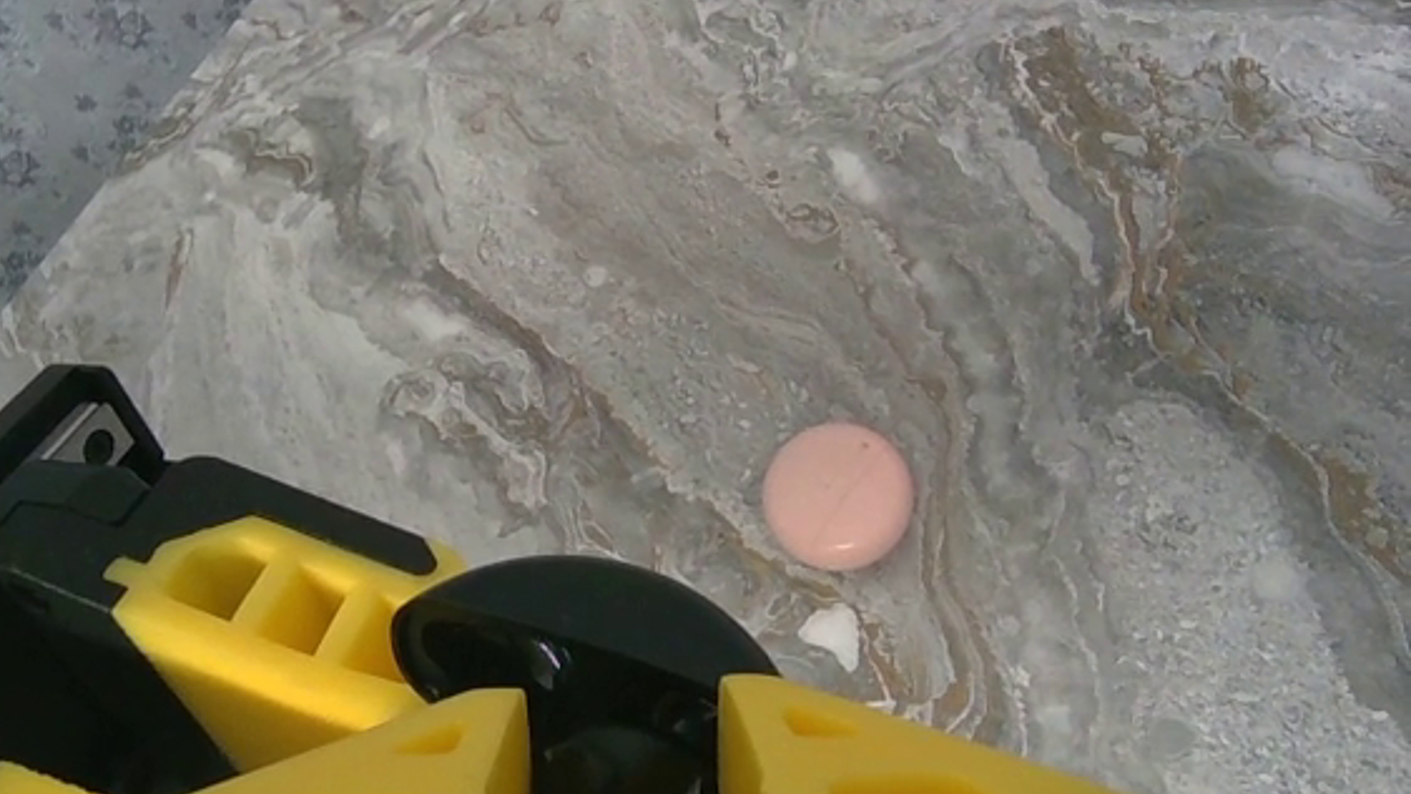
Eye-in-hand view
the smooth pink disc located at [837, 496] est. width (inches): 1.9
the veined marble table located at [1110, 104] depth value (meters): 0.361
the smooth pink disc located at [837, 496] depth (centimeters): 31.8
